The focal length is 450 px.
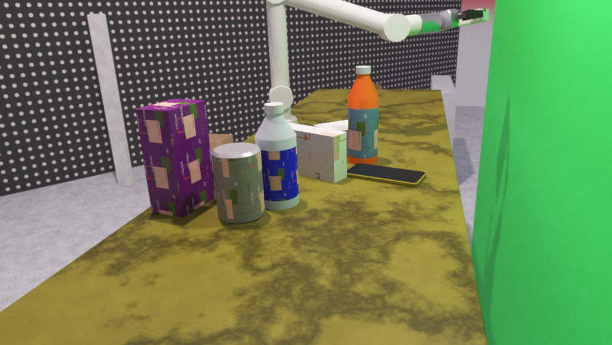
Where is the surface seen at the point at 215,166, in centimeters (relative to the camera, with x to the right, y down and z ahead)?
(-13.4, -0.9, 65.8)

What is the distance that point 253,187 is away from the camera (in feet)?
2.186

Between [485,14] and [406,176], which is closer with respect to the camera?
[406,176]

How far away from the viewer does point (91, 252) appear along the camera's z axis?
60.8cm

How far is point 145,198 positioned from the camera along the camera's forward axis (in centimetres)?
272.9

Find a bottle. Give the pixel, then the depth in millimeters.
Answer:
(278, 159), 695 millimeters

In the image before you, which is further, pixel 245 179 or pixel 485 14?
pixel 485 14

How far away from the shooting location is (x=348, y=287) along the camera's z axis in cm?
50.9

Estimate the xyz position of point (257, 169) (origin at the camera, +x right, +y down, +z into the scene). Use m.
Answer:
(-0.072, -0.005, 0.667)

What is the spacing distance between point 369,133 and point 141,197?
7.192ft

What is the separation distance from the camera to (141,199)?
2721mm

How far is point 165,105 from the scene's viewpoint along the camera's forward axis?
0.696 metres

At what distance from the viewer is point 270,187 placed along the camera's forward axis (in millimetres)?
712

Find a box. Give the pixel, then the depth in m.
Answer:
(176,155), 0.677 m

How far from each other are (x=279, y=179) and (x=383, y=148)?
0.403 m

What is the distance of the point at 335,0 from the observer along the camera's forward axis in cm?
107.2

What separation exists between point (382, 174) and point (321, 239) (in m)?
0.268

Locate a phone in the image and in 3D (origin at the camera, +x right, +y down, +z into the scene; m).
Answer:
(386, 174), at (0.153, 0.004, 0.839)

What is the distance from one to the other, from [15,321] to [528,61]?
44.47 inches

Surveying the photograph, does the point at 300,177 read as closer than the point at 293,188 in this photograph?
No
